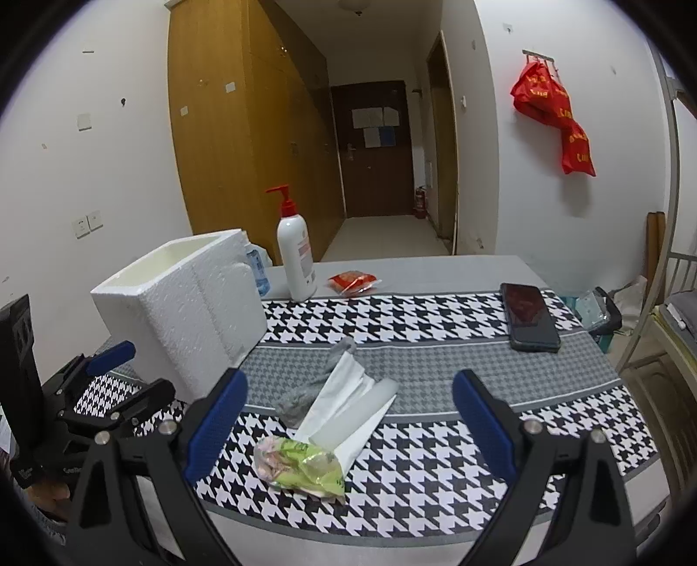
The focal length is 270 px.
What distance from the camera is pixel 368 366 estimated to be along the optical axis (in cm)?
31.3

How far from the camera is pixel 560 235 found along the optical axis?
1120 mm

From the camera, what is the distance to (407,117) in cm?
304.1

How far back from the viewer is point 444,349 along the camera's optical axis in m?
0.319

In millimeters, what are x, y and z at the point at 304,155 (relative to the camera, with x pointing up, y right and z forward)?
(1252, -394, 2112)

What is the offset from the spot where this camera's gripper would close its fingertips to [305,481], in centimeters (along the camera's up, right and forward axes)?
(-10.9, -3.6, 4.2)

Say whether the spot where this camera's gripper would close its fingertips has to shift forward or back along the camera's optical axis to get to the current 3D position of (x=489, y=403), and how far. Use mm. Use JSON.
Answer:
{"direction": "back", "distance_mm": 49}

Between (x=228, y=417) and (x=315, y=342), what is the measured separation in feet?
0.905

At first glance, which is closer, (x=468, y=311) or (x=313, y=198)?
(x=468, y=311)

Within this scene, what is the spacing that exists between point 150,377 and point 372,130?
3.874m

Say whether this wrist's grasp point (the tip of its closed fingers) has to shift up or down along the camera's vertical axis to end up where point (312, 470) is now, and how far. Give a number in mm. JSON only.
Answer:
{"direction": "down", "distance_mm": 95}

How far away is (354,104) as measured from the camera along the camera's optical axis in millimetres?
3047

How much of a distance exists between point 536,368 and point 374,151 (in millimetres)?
3786

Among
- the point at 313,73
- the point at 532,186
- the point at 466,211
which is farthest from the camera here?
the point at 313,73

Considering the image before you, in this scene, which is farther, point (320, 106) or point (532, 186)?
point (320, 106)

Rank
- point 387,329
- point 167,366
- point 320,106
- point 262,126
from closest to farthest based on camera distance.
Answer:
point 167,366
point 387,329
point 262,126
point 320,106

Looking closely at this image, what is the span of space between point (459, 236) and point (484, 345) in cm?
188.9

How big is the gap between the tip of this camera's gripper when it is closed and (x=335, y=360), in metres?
0.147

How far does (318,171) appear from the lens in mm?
2531

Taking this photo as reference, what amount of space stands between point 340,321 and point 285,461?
23.9cm

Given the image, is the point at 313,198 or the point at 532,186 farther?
the point at 313,198

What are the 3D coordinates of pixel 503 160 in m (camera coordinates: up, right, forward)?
(0.656, 0.747, 1.008)

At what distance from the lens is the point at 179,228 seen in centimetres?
142.5

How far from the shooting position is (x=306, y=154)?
7.102 feet

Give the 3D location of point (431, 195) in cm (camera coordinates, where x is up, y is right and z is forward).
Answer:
(124.4, 101.9, 301.3)

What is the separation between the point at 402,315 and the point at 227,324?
24.6cm

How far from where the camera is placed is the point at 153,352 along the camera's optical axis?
226mm
